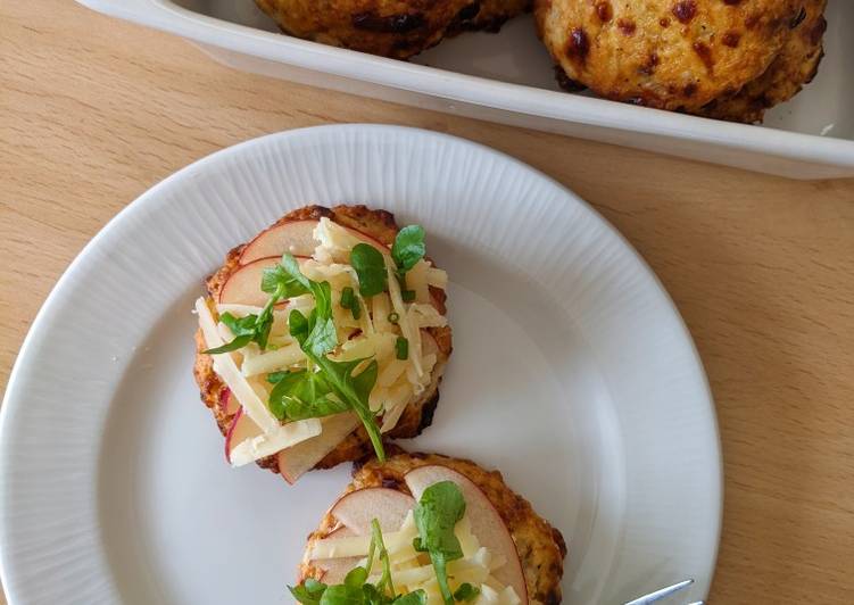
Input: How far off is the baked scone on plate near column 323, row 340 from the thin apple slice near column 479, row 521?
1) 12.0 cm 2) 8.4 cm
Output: 2
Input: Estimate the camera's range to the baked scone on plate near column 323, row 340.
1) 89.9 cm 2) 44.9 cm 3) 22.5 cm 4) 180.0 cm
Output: 2
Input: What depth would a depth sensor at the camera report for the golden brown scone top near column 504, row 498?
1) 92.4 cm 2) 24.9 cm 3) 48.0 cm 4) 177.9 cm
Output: 3
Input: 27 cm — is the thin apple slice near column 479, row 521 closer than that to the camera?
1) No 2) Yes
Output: 1
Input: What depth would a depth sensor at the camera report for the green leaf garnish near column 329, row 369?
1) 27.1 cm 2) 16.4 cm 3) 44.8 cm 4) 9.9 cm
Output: 3
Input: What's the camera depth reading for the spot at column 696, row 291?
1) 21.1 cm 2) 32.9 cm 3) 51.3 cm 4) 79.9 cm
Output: 3
